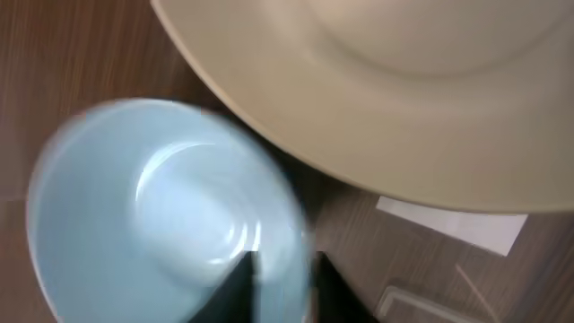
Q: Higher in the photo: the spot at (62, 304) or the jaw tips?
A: The jaw tips are higher in the photo.
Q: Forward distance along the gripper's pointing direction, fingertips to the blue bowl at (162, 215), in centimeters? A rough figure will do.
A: Estimated 5 cm.
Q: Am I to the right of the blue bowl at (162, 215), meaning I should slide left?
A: yes
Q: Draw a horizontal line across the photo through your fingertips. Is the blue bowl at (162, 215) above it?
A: Yes.
